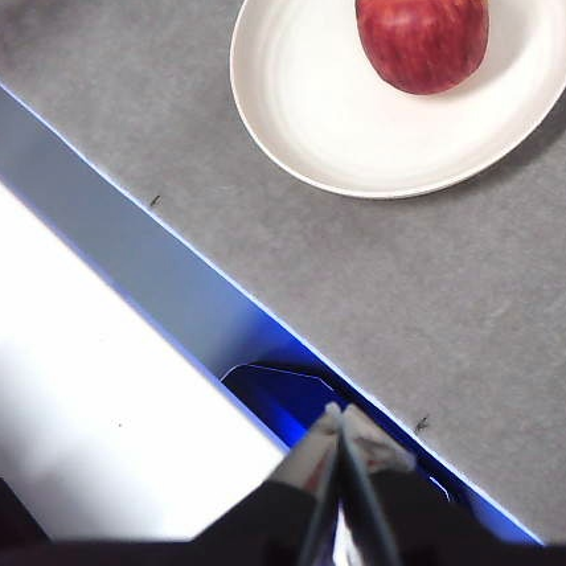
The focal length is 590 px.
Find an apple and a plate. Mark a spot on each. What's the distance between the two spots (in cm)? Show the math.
Apple: at (425, 41), depth ≈ 29.6 cm
Plate: at (319, 110), depth ≈ 36.7 cm
Gap in the image plane ≈ 5.6 cm
Depth gap = 36.7 − 29.6 = 7.1 cm
Distance = √(gap in the image plane² + depth gap²) = √(5.6² + 7.1²) = 9.0 cm
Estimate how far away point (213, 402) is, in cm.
34.2
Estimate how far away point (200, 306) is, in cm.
120.6
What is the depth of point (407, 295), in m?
0.329
